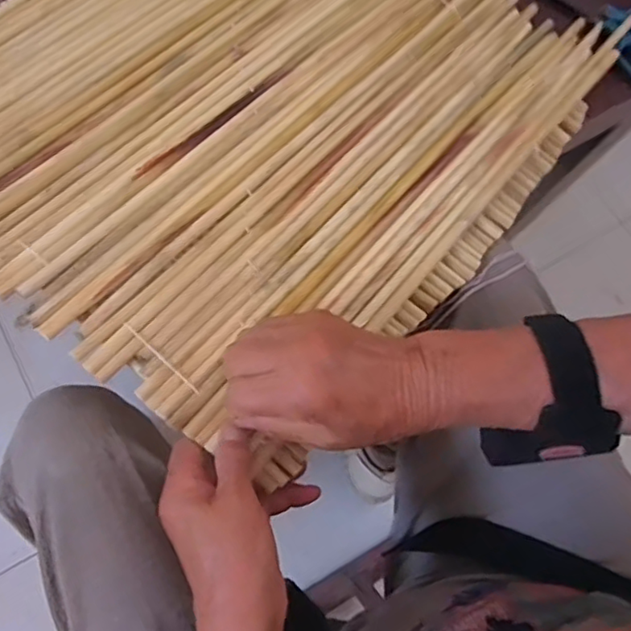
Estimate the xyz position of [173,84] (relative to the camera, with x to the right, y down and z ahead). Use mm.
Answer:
(-111, -181, 441)

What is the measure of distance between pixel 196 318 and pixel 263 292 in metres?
0.048

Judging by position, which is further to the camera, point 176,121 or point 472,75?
point 472,75

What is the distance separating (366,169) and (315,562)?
69.3 centimetres

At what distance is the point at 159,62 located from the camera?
443 mm

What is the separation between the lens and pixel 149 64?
0.440 metres

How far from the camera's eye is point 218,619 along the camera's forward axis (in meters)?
0.293

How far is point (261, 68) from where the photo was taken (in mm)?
462

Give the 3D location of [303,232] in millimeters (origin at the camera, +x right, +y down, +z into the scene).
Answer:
(-10, -60, 418)

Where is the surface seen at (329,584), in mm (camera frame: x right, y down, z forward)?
(13, 334, 763)

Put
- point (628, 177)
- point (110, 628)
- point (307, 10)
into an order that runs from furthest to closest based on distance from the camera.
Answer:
point (628, 177), point (307, 10), point (110, 628)

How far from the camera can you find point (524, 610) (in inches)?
14.45

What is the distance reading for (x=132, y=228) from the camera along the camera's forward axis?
0.395 metres

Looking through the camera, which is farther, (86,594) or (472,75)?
(472,75)

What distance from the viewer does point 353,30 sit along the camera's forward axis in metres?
0.496

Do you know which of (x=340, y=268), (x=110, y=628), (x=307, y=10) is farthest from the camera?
(x=307, y=10)

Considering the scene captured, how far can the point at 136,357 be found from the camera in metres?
0.368

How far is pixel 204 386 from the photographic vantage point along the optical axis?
1.195 feet

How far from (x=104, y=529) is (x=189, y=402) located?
0.298 ft

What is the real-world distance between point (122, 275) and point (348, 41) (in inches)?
10.96

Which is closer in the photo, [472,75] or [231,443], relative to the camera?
[231,443]

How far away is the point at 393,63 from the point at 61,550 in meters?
0.437

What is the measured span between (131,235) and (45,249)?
0.192ft
